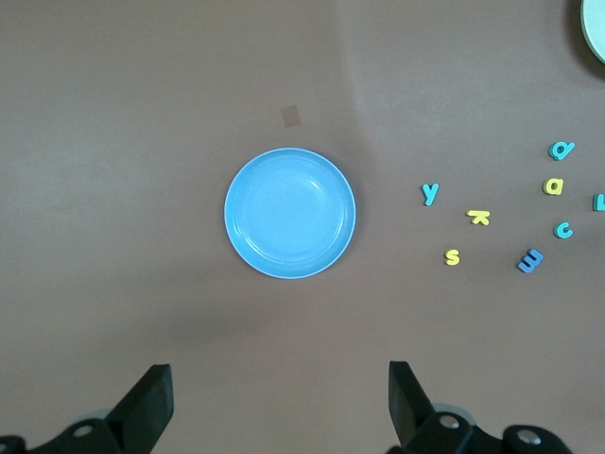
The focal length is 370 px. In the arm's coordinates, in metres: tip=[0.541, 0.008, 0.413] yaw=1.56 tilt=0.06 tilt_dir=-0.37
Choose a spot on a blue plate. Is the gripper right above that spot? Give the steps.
Blue plate: at (290, 200)
Where the gripper would land: (305, 231)
Error right in the picture: about -0.022 m
Error up in the picture: about 0.048 m
Picture right, in the arm's axes = (cos(yaw), sin(yaw)) = (cos(1.56), sin(1.56)) = (0.011, 1.000)
Picture up, in the arm's axes = (-sin(yaw), cos(yaw)) = (-1.000, 0.011)
Move = error right * picture right + error up * picture up = -0.022 * (0.011, 1.000) + 0.048 * (-1.000, 0.011) = (-0.048, -0.021) m
Target = tip + move = (0.541, 0.008) + (-0.048, -0.021) = (0.493, -0.013) m
Distance to move = sqrt((-0.048)^2 + (-0.021)^2) = 0.052 m
Lined up (within 0.02 m)? 0.052 >= 0.02, so no
